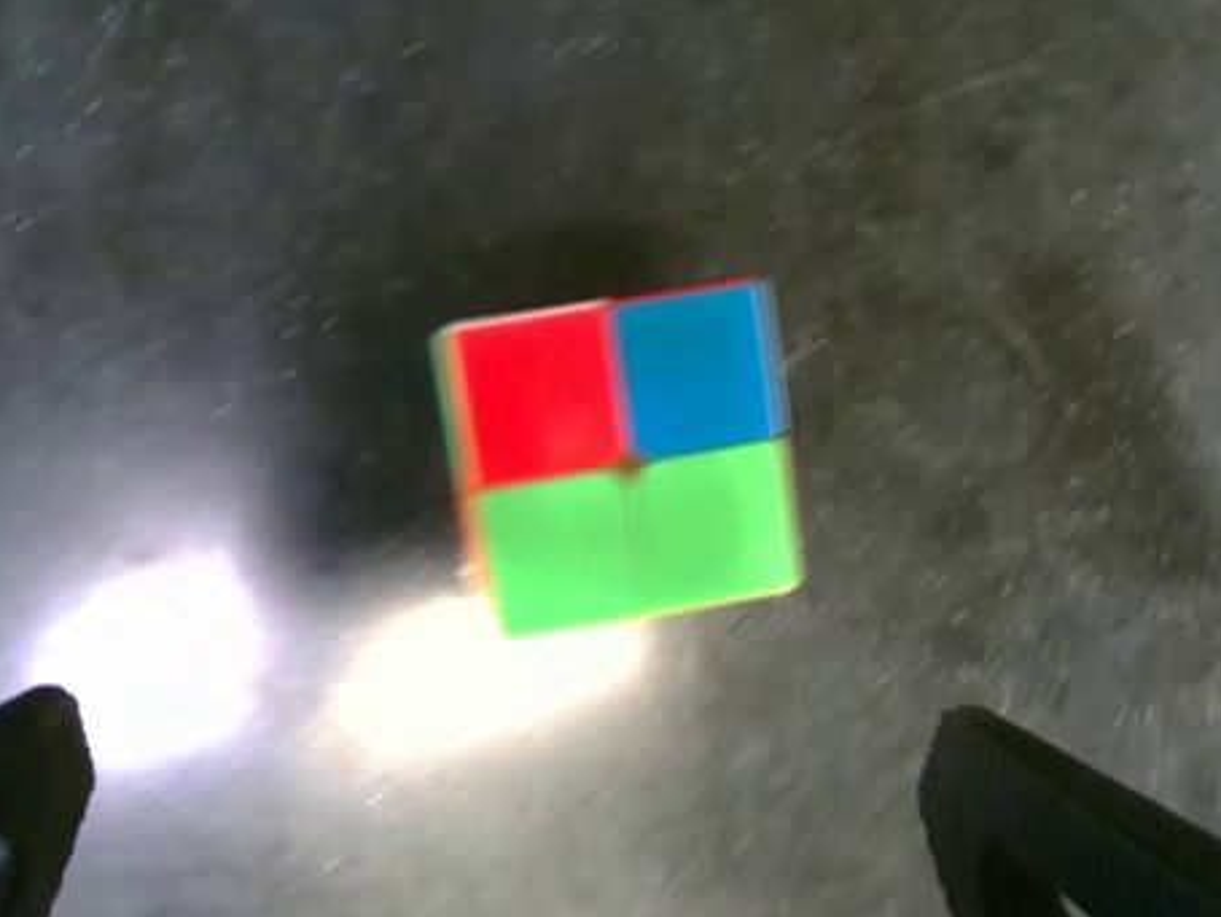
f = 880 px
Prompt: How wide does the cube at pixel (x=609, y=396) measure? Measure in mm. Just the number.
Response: 54

